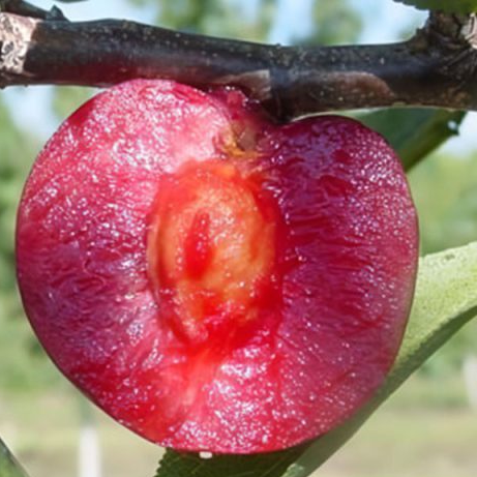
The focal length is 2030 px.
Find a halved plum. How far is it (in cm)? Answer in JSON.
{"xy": [216, 264], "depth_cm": 26.9}
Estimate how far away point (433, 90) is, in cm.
28.4
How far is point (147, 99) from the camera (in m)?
0.273
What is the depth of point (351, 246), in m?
0.264
